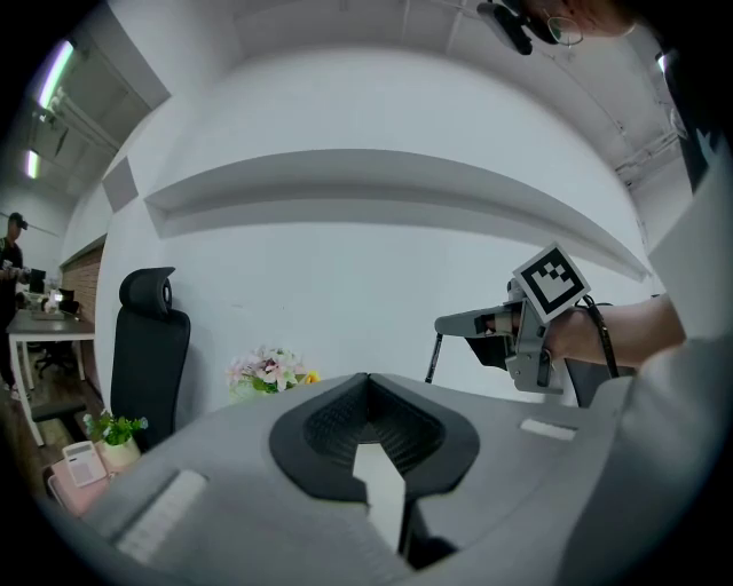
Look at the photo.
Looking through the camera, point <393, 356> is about 50.7 centimeters away.
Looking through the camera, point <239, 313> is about 50.3 centimeters away.
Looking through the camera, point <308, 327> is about 50.8 centimeters away.
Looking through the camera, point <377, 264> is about 54.1 centimeters away.
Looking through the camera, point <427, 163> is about 44.8 centimeters away.
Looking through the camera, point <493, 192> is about 53.4 centimeters away.
